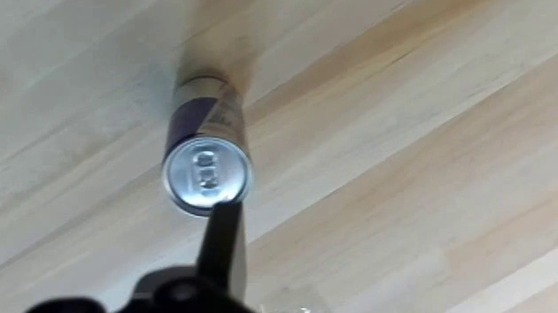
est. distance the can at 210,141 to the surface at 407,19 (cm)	20.6
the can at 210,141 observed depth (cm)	36.4
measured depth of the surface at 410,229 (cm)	55.7
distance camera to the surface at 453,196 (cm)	54.9
